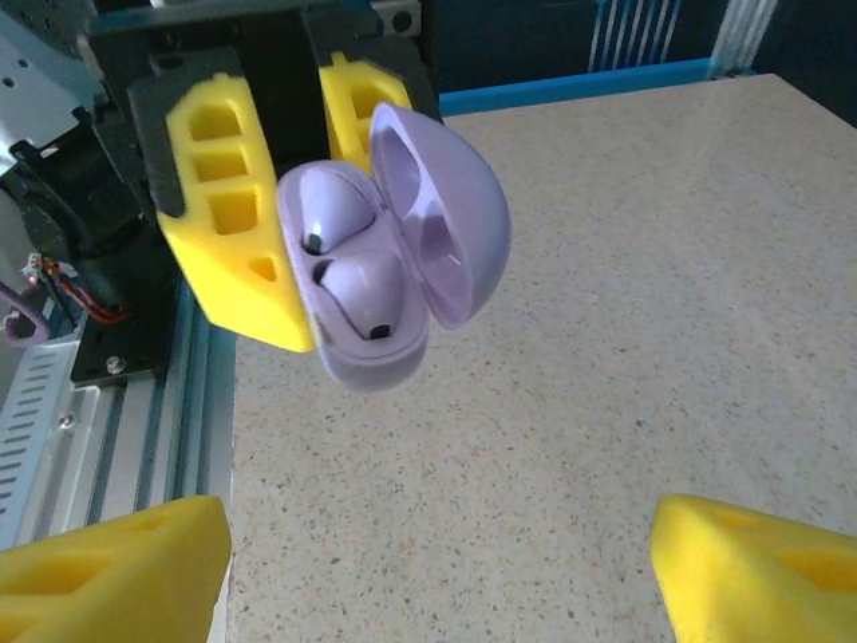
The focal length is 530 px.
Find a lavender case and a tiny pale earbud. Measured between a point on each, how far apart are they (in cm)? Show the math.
Lavender case: pixel (435, 200), depth ≈ 9.2 cm
Tiny pale earbud: pixel (364, 281), depth ≈ 9.1 cm
Gap across the image ≈ 1.9 cm
Depth gap = 9.2 − 9.1 = 0.1 cm
Straight-line distance = √(gap across the image² + depth gap²) = √(1.9² + 0.1²) = 1.9 cm
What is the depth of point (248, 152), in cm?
11.6
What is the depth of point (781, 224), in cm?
49.7
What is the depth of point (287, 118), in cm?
15.0
